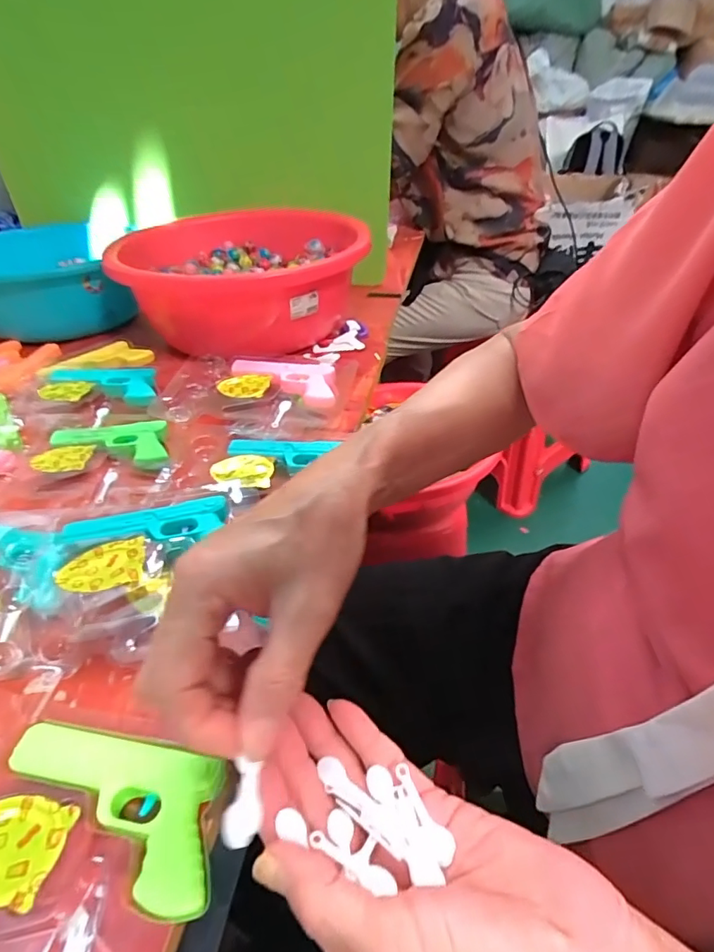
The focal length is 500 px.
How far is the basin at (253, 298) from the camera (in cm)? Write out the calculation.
Endpoints: (102, 263), (370, 251)
True size ≈ 35.0 cm
Apparent size = √((370 - 102)² + (263 - 251)²) = 268 px
Depth = focal length · true size / apparent size = 500 · 35.0 / 268 = 65.3 cm
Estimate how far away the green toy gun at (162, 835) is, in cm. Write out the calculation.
Endpoints: (8, 759), (213, 802)
True size ≈ 10.0 cm
Apparent size = √((213 - 8)² + (802 - 759)²) = 209 px
Depth = focal length · true size / apparent size = 500 · 10.0 / 209 = 23.9 cm
